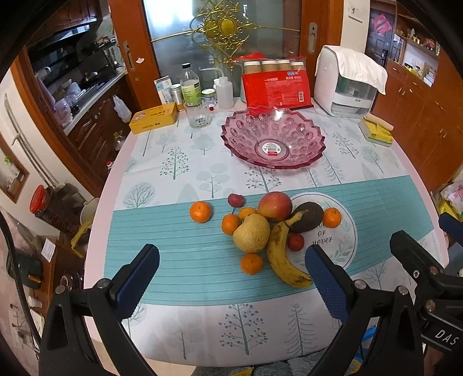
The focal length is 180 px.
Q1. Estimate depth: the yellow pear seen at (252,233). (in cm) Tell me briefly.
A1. The range from the camera to the yellow pear seen at (252,233) is 29.4 cm.

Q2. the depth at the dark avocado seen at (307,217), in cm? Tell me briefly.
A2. The depth of the dark avocado seen at (307,217) is 31.4 cm.

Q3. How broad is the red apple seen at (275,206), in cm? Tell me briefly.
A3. The estimated width of the red apple seen at (275,206) is 6.5 cm.

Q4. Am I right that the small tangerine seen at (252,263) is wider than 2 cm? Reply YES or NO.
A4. YES

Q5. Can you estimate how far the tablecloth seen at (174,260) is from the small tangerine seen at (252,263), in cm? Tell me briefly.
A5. Straight-line distance, the small tangerine seen at (252,263) to the tablecloth seen at (174,260): 15.9 cm.

